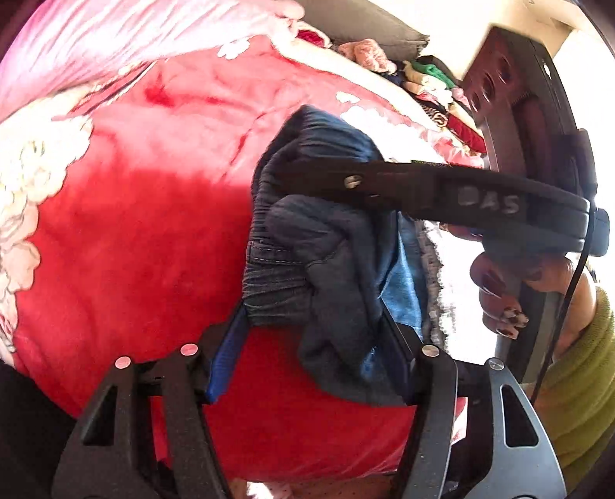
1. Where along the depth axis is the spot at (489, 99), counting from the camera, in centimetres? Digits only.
9.1
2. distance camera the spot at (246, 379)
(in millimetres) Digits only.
107
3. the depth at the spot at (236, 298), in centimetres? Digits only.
12.5
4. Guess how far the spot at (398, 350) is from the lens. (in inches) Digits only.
3.0
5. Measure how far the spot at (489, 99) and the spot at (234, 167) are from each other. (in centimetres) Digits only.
18.7
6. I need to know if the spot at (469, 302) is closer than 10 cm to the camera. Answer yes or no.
No
